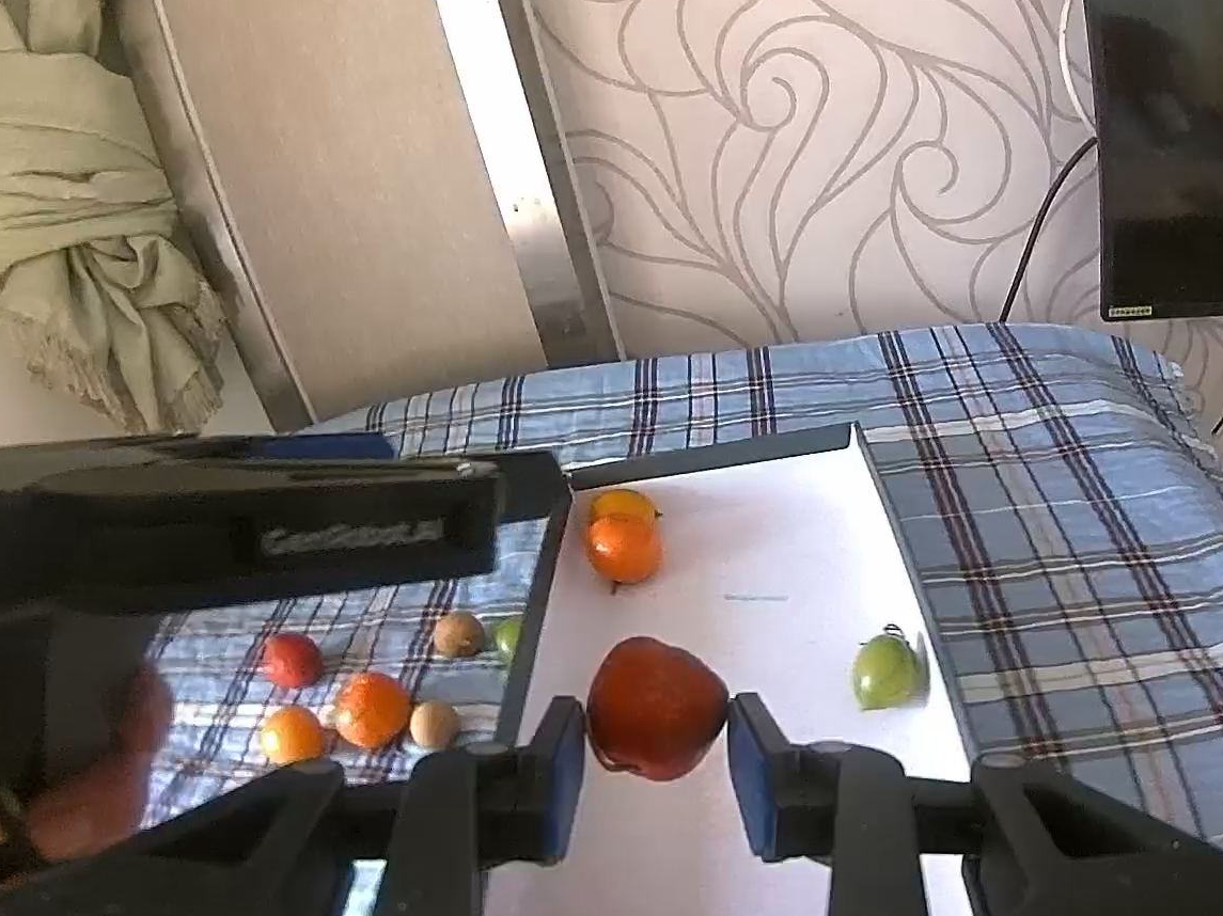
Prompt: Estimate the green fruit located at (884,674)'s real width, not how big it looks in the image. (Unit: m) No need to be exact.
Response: 0.03 m

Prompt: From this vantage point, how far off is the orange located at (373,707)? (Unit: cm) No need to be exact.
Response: 36 cm

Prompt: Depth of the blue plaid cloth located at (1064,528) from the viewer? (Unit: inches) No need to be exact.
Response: 15 in

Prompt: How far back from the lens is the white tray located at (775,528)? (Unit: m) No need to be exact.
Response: 0.43 m

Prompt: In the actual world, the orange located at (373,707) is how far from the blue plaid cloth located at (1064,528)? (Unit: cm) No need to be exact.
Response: 36 cm

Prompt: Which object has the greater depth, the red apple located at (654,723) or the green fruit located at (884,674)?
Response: the green fruit

